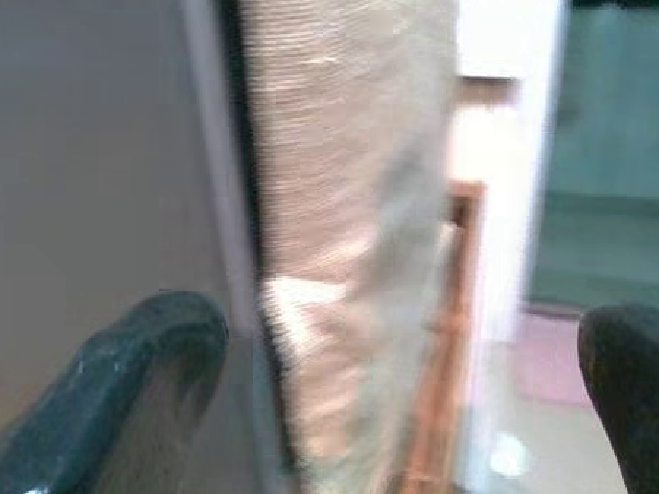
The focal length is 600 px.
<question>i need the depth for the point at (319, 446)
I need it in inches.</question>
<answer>roughly 9.4 inches</answer>
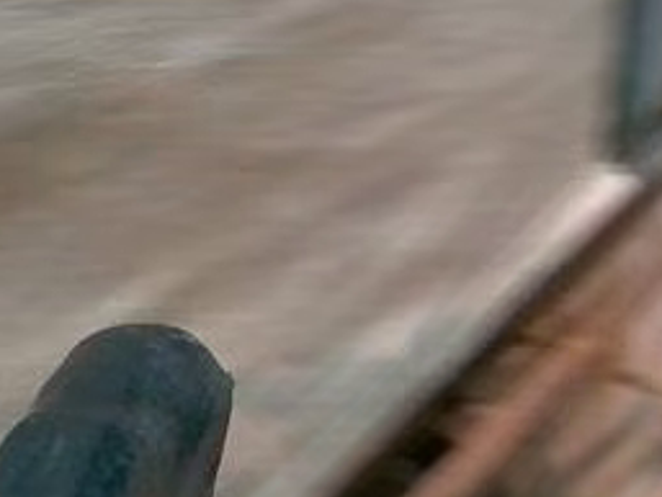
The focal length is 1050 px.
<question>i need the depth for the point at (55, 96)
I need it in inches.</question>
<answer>roughly 6.8 inches</answer>
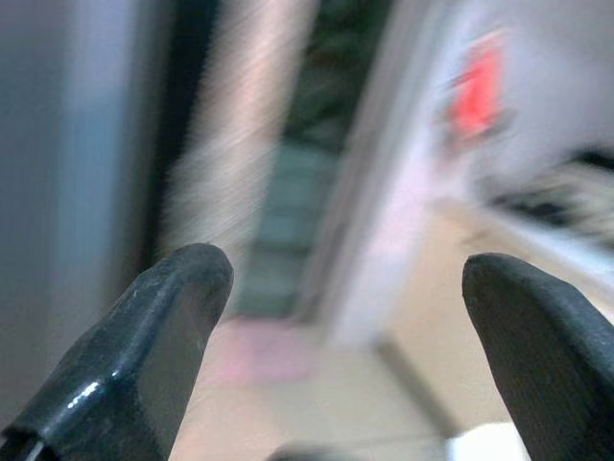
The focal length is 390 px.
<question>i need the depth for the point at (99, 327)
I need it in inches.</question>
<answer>roughly 2.5 inches</answer>
